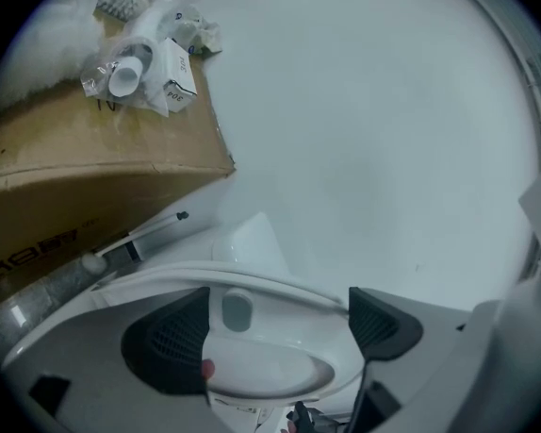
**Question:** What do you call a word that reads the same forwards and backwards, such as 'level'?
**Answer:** A word that reads the same in both directions is called a palindrome.

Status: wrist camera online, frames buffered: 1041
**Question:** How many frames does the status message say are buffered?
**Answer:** The status message says 1041 frames are buffered.

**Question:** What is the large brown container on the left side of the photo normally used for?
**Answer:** Packing, shipping or storing things

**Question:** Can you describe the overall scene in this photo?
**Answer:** A gripper with two grey fingers and black pads reaches in from the bottom of a wide-angle view. A brown cardboard box with a clear plastic bag and other small items on top is at the upper left, beside a plain pale surface. A glossy white object with a curved rim is seen behind the fingers.

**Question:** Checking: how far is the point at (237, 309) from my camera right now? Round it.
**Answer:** I'd estimate 8 cm.

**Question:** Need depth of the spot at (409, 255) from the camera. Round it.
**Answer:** I'd estimate 27 cm.

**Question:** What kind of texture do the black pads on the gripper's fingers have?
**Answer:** A ridged, grid-like texture

